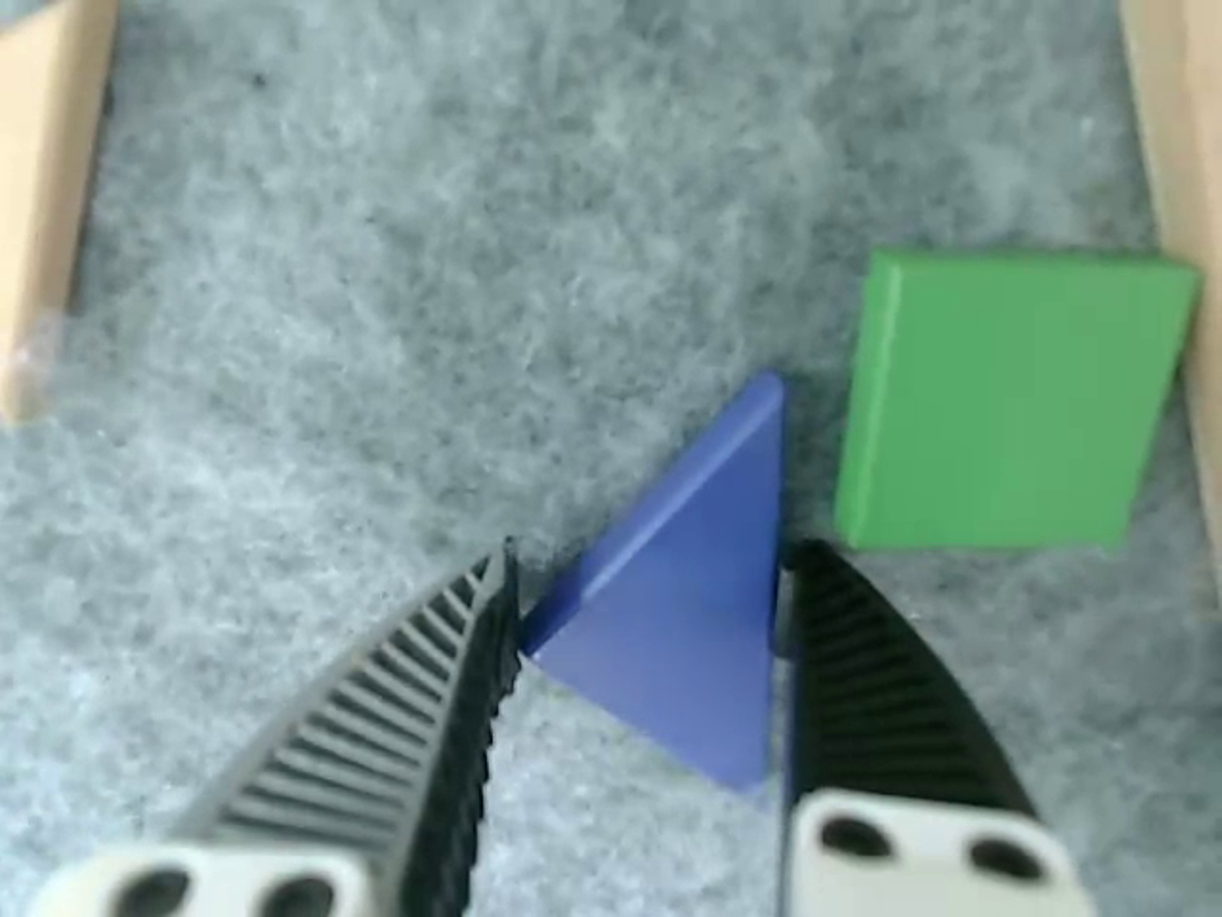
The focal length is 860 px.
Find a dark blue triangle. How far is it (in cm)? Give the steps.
Location: (686, 612)
Endpoints: (563, 570), (778, 581)
Size in pixels = sqrt((778 - 563)^2 + (581 - 570)^2) = 215 px
True size ≈ 2.9 cm
Distance = focal length * true size / size in pixels = 860 * 2.9 / 215 = 11.6 cm
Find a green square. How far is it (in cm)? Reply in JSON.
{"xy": [1003, 402], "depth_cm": 10.3}
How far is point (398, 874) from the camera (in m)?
0.073
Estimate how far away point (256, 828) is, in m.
0.079
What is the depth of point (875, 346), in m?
0.103
